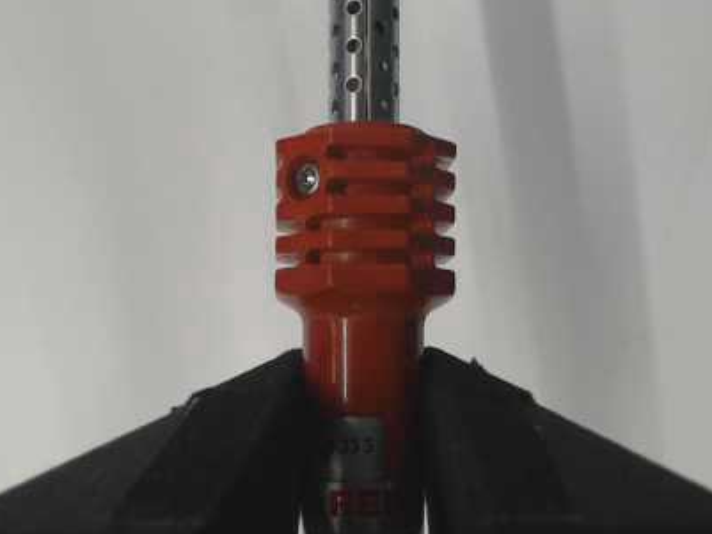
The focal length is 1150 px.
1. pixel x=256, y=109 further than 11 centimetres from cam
yep
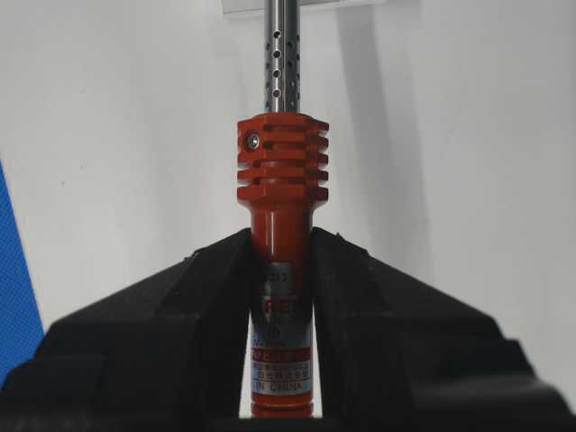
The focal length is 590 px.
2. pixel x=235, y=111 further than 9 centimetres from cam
yep
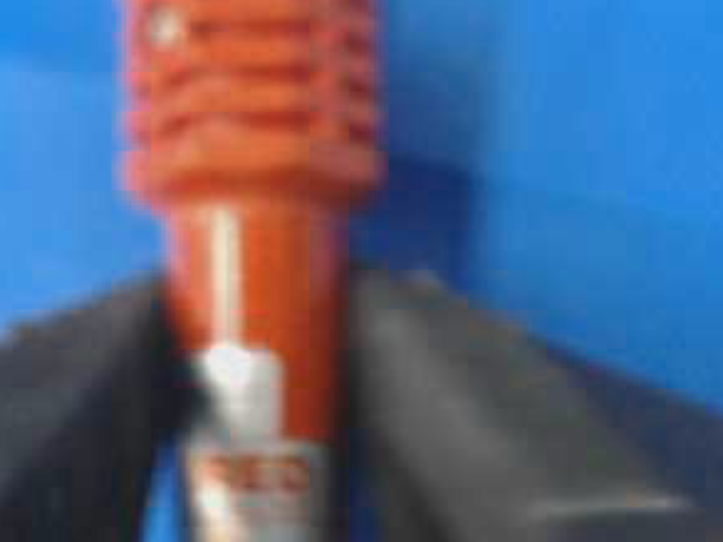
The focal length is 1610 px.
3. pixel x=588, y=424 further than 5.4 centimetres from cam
yep
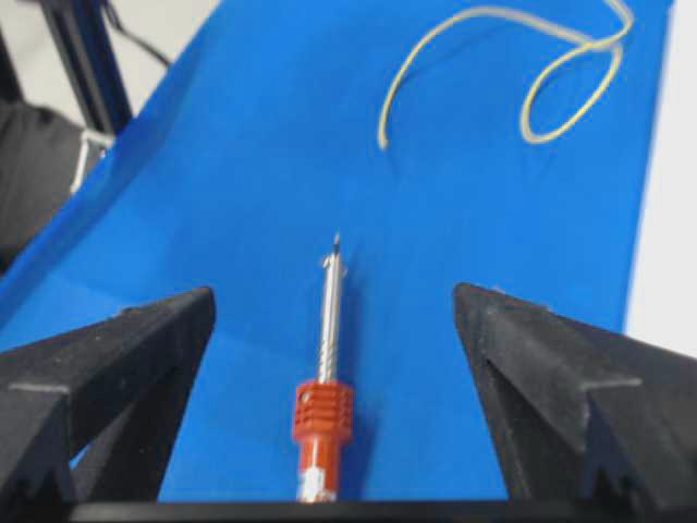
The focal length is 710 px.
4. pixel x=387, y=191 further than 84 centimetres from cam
nope
